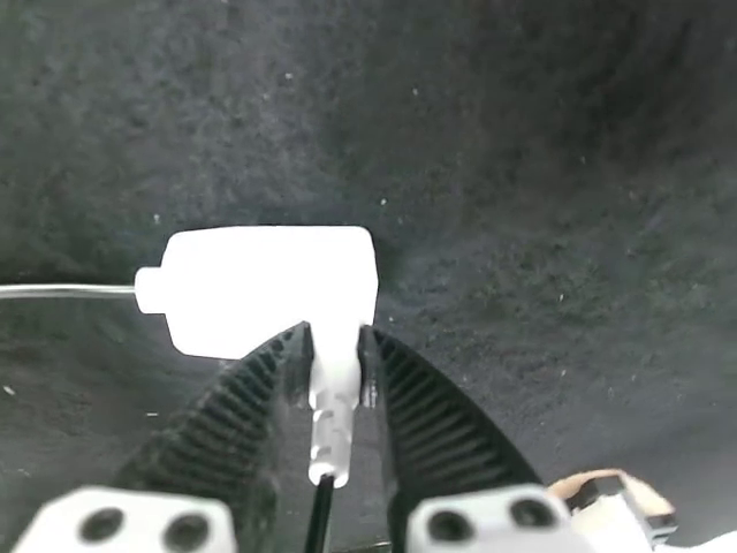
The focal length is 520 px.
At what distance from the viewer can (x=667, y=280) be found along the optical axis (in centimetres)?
14.6

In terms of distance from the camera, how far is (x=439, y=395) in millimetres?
102

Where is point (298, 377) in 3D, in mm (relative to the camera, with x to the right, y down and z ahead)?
(-14, 24, 116)

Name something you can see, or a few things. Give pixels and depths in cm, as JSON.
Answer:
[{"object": "white block-shaped plastic plug", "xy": [271, 288], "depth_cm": 12.3}, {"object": "black cloth counter", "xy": [553, 172], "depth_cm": 12.0}]

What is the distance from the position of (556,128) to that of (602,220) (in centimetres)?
3.1

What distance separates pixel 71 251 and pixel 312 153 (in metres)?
0.063

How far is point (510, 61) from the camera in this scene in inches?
4.03

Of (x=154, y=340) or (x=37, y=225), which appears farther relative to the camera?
(x=154, y=340)

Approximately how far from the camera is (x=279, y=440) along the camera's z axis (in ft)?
0.328

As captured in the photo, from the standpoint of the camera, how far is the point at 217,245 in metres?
0.123

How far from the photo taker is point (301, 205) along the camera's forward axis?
0.398 feet

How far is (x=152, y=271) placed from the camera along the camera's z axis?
12.7 cm

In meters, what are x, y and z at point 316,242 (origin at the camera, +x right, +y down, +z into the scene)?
(-0.011, -0.006, 0.121)

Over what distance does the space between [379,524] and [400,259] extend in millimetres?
159

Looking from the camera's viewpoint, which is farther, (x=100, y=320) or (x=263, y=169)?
(x=100, y=320)

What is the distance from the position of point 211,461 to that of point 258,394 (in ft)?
0.059

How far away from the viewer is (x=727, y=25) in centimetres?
10.1

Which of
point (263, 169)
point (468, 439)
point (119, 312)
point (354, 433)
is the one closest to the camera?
point (468, 439)
